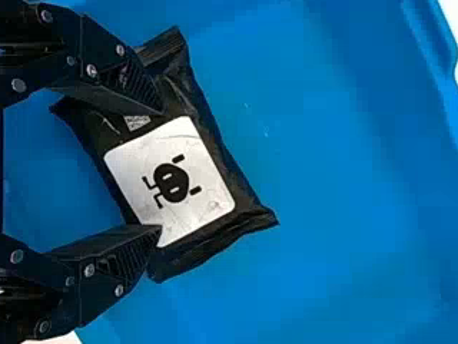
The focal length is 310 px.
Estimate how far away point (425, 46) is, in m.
0.167
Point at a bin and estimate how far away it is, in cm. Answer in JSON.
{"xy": [398, 261], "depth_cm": 24.4}
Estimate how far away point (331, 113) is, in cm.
23.0
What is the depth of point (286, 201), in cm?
22.8
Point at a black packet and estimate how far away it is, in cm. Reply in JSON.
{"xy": [182, 189], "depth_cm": 18.4}
